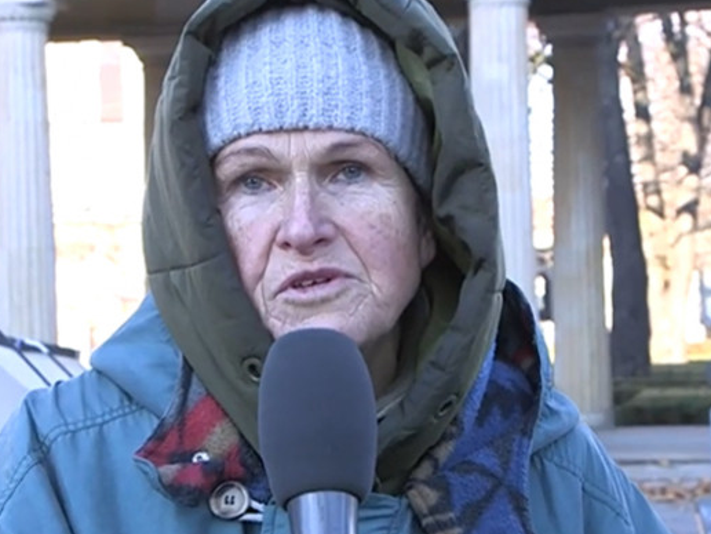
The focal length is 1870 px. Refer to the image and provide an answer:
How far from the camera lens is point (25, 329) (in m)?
24.1

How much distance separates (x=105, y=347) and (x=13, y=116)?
74.0ft

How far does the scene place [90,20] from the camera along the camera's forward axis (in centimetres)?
2898

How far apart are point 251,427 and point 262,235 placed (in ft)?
0.74

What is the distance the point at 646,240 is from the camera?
159 feet

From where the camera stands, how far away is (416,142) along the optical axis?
87.3 inches

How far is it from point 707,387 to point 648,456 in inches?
312

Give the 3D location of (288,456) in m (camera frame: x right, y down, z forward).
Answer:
(-0.06, 0.17, 1.64)

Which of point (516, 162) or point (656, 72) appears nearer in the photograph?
point (516, 162)

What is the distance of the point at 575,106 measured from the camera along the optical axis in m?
26.8

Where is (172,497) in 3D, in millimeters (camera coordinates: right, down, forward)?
(-199, 251, 2022)

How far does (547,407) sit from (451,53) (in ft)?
1.53

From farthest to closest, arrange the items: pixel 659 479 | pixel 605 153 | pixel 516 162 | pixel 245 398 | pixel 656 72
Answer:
pixel 656 72, pixel 605 153, pixel 516 162, pixel 659 479, pixel 245 398

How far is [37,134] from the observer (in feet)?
80.0

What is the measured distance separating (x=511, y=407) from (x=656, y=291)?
4873cm

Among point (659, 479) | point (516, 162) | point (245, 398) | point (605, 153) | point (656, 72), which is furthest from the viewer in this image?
point (656, 72)

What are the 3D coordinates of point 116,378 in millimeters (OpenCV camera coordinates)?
(-277, 129, 2149)

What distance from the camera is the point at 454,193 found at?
2.15 metres

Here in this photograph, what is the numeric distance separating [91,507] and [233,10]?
1.95 ft

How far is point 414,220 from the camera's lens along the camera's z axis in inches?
87.6

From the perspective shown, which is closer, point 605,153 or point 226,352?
point 226,352

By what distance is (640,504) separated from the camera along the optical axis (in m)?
2.39

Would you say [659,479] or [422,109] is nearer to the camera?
[422,109]
